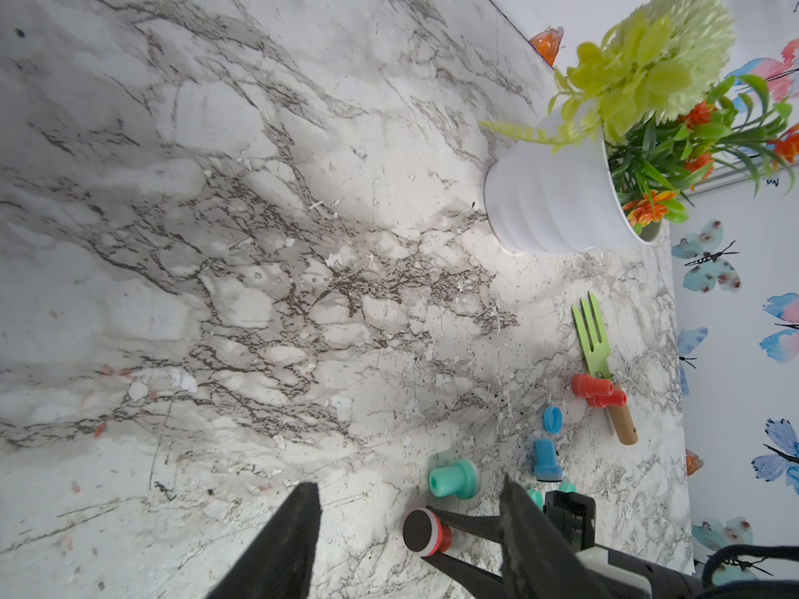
For horizontal centring in the image, the green fork at 591,337 has to move to the left.
In the image, the sideways direction away from the blue stamp at 544,459 for the gripper is left.
Considering only the image's vertical axis, the way the green fork at 591,337 lies from the blue stamp at 544,459 is up.
Side of the gripper the blue cap at 553,417 is on (as seen in the image): right
